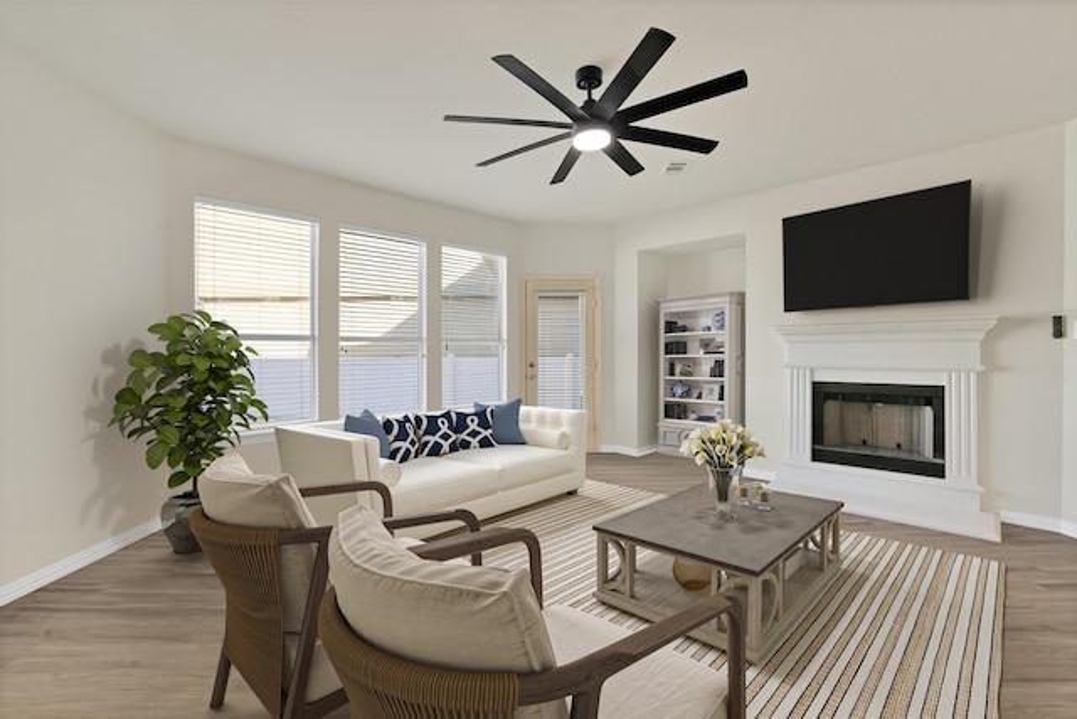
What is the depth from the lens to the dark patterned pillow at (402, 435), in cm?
385.9
